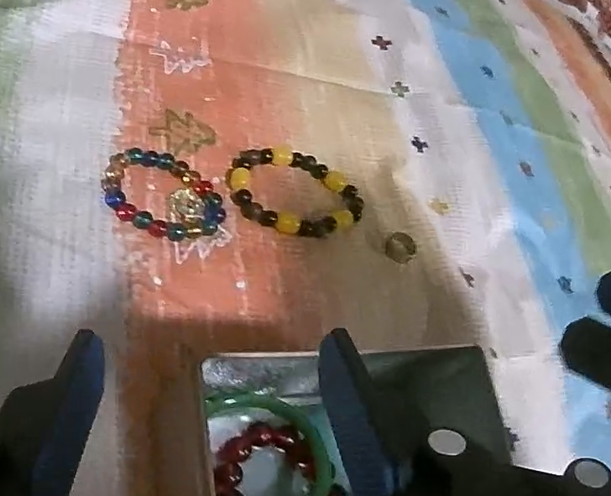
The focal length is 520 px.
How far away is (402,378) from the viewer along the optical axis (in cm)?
25.3

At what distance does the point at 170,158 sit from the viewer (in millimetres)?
284

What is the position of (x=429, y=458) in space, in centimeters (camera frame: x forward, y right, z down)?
(8.0, 2.2, 3.5)

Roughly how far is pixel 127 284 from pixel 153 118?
0.115m

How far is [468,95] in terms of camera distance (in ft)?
1.542

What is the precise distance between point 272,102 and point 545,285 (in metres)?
0.260

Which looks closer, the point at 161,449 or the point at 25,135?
the point at 161,449

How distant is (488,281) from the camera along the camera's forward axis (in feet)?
1.180

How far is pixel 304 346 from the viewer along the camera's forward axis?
0.269 meters

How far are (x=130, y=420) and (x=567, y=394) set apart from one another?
30.5 centimetres

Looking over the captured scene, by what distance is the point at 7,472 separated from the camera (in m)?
0.066

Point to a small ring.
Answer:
(399,247)

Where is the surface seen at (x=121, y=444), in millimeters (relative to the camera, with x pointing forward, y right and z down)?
(201, -76, 86)

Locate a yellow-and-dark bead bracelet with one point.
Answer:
(296,192)

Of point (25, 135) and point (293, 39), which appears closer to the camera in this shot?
point (25, 135)

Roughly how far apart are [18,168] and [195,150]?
105 millimetres

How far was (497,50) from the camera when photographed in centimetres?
56.8

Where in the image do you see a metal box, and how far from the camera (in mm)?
(420, 377), 253 mm

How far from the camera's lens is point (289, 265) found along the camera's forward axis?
28.9 cm

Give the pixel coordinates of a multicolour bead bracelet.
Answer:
[164, 206]

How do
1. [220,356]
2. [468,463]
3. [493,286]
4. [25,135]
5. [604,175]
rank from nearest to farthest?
[468,463] < [220,356] < [25,135] < [493,286] < [604,175]

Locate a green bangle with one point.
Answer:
[253, 406]
